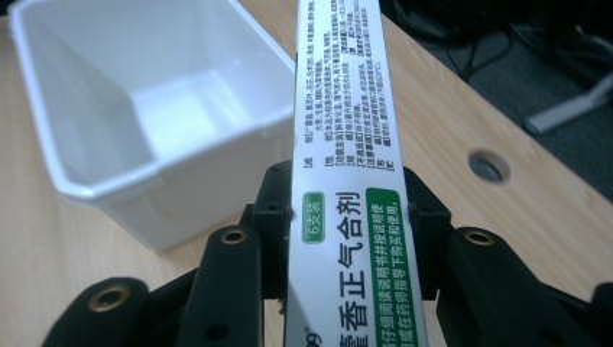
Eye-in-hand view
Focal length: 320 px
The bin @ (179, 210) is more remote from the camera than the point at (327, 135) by 16.5 cm.
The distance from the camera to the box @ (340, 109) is 9.0 cm.
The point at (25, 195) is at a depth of 31.3 cm.
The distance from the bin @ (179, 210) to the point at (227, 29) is 20.5 cm.
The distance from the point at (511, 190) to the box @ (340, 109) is 34.6 cm.
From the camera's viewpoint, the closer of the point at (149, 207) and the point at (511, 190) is the point at (149, 207).
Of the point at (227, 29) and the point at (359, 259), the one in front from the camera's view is the point at (359, 259).
